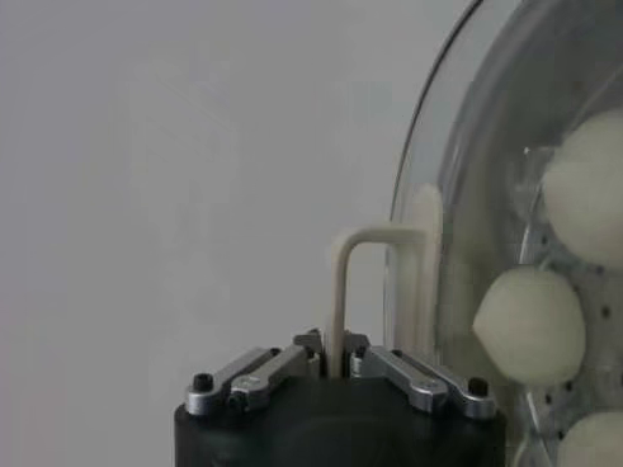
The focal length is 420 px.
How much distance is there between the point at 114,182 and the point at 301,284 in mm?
231

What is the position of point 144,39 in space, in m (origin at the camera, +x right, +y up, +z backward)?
(-0.182, 0.210, -0.451)

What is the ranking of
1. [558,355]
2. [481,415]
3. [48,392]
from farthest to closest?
[48,392]
[558,355]
[481,415]

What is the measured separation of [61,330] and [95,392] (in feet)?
0.25

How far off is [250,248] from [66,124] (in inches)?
9.43

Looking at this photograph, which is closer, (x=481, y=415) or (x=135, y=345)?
(x=481, y=415)

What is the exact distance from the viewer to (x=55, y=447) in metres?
0.45

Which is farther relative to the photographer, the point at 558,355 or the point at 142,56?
the point at 142,56

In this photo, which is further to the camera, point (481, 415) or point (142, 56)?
point (142, 56)

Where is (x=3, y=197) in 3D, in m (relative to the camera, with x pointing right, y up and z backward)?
(-0.334, 0.039, -0.449)

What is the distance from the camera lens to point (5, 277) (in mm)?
448

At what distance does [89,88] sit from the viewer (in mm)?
450

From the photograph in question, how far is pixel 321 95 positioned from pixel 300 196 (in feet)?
0.37

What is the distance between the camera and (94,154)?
1.477ft

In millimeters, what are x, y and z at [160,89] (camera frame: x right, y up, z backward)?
(-164, 156, -451)

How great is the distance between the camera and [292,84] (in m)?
0.46

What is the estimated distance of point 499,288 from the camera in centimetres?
28.3

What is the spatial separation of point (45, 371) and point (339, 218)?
359 mm

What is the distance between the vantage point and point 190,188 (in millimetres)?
453

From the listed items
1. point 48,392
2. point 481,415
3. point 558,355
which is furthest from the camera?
point 48,392

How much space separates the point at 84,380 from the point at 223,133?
0.31 meters

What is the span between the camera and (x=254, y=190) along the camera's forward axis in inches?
17.94

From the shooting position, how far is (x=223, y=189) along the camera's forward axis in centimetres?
45.4
